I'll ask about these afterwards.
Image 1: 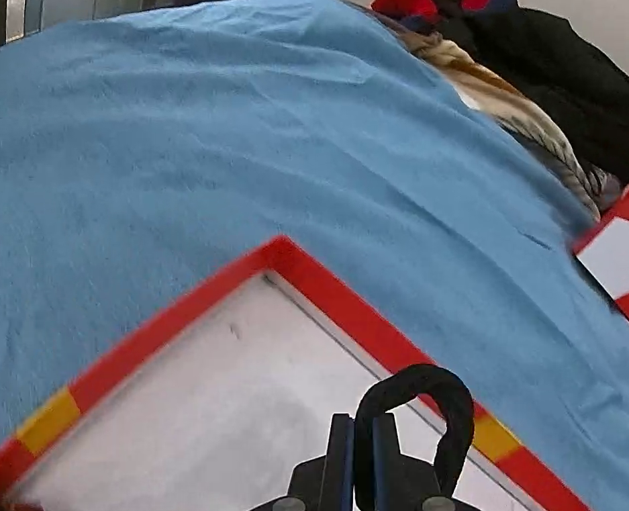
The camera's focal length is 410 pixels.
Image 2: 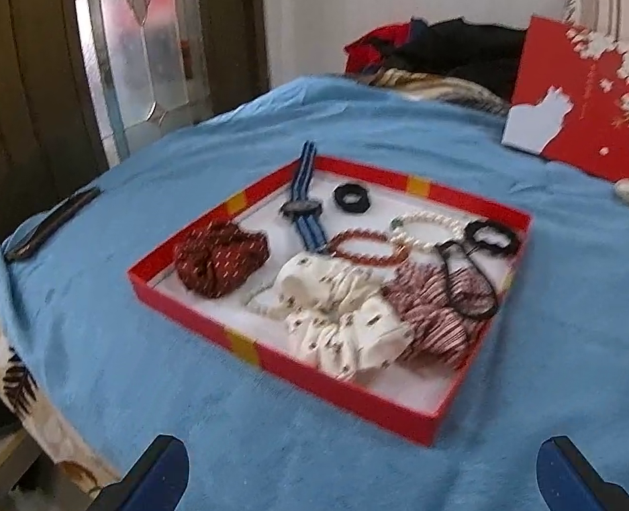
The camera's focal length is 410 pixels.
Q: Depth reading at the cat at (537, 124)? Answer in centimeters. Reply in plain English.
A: It's roughly 55.5 centimetres from the lens.
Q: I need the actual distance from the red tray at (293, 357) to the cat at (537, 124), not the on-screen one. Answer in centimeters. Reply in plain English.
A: I'd say 54.9 centimetres.
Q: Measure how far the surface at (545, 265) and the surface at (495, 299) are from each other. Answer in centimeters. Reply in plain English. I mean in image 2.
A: About 14.3 centimetres.
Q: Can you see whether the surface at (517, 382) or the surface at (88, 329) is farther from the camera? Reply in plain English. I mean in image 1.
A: I think the surface at (517, 382).
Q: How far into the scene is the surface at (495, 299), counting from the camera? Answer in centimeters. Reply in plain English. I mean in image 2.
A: 24.0 centimetres from the camera.
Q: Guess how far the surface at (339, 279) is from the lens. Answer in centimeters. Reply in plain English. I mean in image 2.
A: Estimated at 25.2 centimetres.
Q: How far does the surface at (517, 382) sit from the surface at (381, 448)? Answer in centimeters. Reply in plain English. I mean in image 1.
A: Around 17.3 centimetres, point to point.
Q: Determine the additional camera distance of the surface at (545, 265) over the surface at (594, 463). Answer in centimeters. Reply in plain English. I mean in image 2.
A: About 16.4 centimetres further away.
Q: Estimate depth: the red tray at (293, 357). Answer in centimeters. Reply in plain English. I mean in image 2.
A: Roughly 23.1 centimetres.
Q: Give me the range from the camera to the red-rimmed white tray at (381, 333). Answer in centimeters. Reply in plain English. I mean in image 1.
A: Somewhere near 18.2 centimetres.
